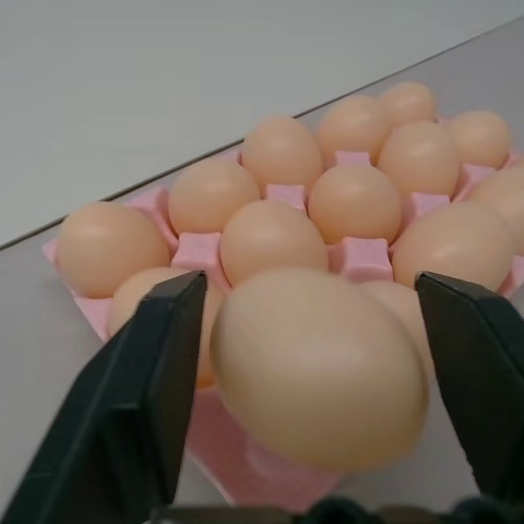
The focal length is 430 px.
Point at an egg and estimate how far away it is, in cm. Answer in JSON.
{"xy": [320, 376], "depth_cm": 7.9}
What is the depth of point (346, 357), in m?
0.080
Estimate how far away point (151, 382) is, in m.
0.063
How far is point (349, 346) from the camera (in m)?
0.081
